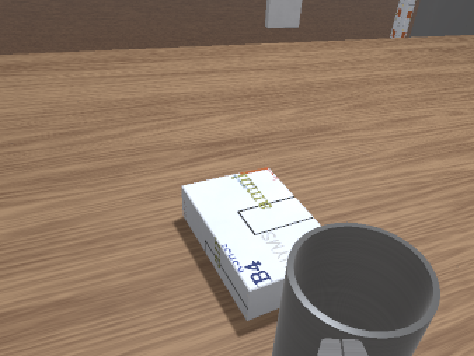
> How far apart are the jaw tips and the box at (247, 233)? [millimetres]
193 mm away.
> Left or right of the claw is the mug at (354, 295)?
I'm going with right.
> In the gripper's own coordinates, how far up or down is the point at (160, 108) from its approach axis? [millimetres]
Shift 66 mm up to line up.
